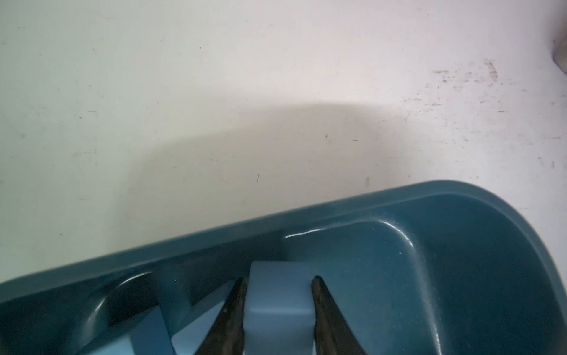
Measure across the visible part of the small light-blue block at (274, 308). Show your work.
Physical size ≈ 2.6 cm
Edge pixels: (244, 308), (314, 308)
Size in pixels = 314 − 244 = 70 px
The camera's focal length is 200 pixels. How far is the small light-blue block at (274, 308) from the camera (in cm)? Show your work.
Distance from the camera = focal length × physical size ÷ size in pixels = 200 × 2.6 ÷ 70 = 7.4 cm
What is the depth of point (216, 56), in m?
0.148
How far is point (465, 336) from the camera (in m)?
0.123
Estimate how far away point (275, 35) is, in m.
0.155
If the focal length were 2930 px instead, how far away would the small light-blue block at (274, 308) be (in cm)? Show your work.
Distance from the camera = focal length × physical size ÷ size in pixels = 2930 × 2.6 ÷ 70 = 108.8 cm
